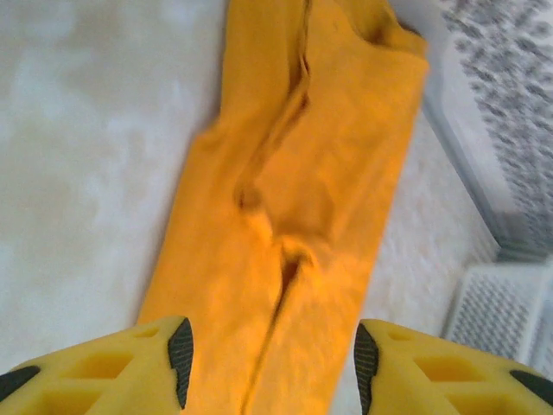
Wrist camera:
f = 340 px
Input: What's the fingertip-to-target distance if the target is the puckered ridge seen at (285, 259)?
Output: About 15.6 centimetres.
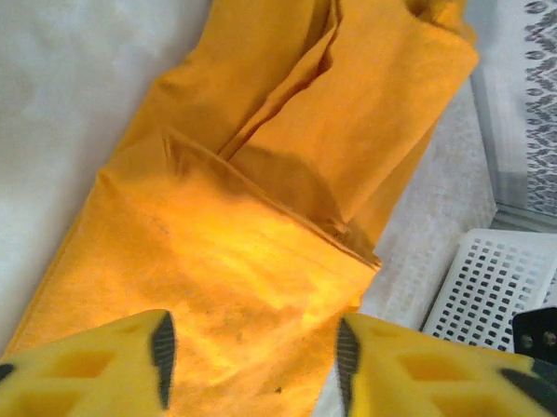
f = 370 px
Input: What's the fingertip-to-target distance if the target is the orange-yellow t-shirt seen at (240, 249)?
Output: About 6.9 centimetres.
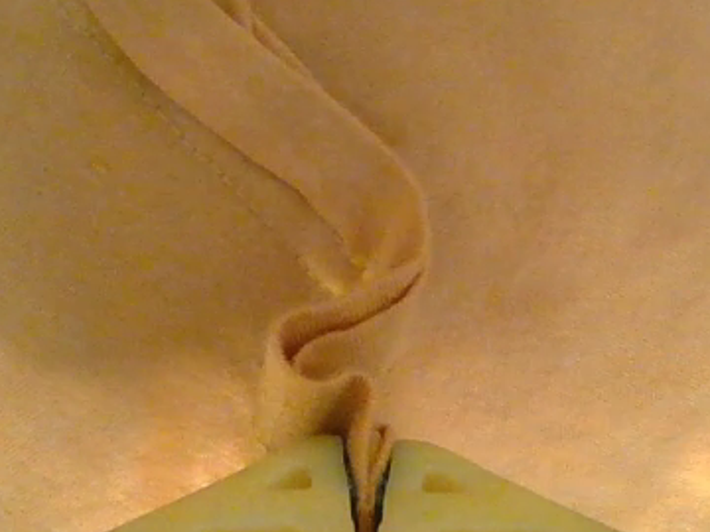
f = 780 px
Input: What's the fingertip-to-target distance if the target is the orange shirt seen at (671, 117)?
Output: About 6.7 centimetres.
